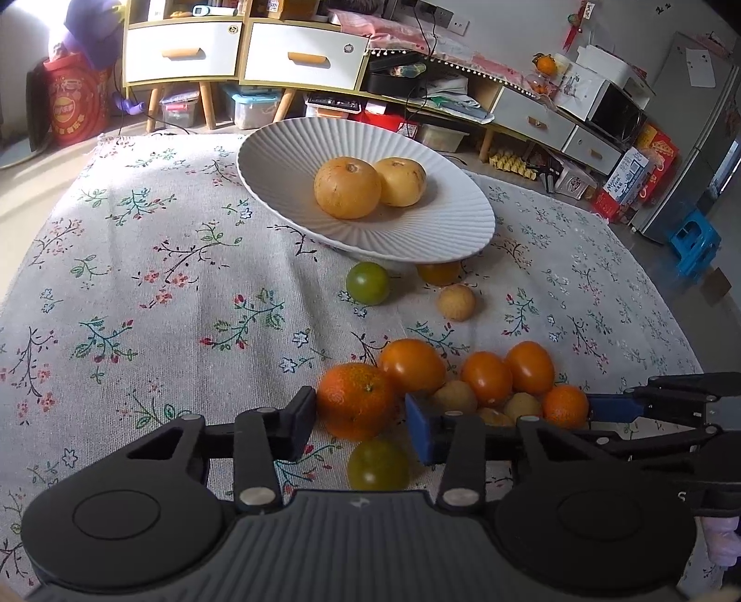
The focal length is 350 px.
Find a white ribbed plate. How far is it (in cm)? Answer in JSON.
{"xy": [277, 157], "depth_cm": 24.6}
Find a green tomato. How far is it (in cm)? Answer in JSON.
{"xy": [377, 466], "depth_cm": 13.0}
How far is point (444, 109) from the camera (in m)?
0.991
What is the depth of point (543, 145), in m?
1.222
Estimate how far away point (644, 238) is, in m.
1.575
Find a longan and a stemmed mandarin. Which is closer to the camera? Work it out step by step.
Longan: at (456, 302), depth ≈ 21.1 cm
Stemmed mandarin: at (565, 405), depth ≈ 16.6 cm
Compare the depths: 16.6 < 21.1
Closer: stemmed mandarin
